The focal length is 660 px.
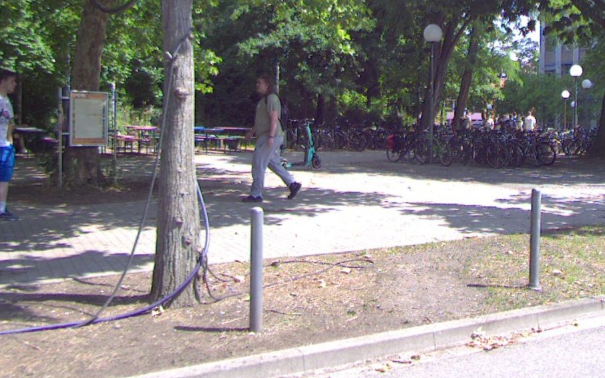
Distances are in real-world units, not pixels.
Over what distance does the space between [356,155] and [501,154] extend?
4680 millimetres

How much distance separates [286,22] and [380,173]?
41.7 ft

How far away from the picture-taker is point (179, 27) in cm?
481

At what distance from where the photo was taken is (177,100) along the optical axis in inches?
189

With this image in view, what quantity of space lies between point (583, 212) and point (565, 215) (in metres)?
0.46

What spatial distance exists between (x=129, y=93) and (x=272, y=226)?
21458mm

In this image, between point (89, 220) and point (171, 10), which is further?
point (89, 220)

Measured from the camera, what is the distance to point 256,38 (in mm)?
26313

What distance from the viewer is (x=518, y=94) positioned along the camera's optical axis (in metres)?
74.1

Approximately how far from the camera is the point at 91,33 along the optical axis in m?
11.4

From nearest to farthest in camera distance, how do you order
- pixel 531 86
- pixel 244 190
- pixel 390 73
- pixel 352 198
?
pixel 352 198, pixel 244 190, pixel 390 73, pixel 531 86

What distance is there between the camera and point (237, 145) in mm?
24998

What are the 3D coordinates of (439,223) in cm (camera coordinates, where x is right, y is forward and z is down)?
(178, 846, 42)

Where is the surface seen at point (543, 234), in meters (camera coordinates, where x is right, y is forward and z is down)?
(2.83, 7.60, 0.52)

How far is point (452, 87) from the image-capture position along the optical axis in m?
44.4

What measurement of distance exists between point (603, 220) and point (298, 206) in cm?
429

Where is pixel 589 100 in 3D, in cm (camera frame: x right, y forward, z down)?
(2953, 6499, -870)

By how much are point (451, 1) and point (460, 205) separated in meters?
12.7

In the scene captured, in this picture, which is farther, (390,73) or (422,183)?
(390,73)

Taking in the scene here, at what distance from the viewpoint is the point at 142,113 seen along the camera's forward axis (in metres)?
27.3

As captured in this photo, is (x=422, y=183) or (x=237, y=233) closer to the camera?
(x=237, y=233)

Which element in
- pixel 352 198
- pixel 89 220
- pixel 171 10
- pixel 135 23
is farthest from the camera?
pixel 135 23

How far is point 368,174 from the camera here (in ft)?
48.3
